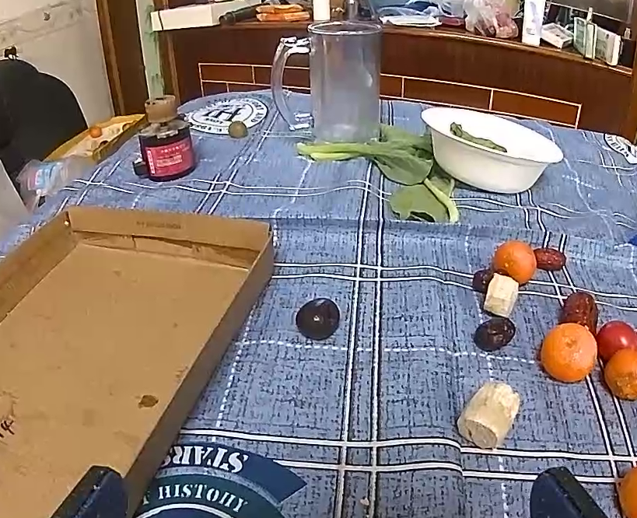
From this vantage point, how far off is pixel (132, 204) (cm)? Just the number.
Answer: 44.9
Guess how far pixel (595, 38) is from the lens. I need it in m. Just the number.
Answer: 0.814
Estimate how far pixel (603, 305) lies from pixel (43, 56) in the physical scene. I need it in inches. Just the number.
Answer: 66.1
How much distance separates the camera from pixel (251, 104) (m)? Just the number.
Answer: 0.680
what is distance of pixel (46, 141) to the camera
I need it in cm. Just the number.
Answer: 117.5
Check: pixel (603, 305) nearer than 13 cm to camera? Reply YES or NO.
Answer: NO
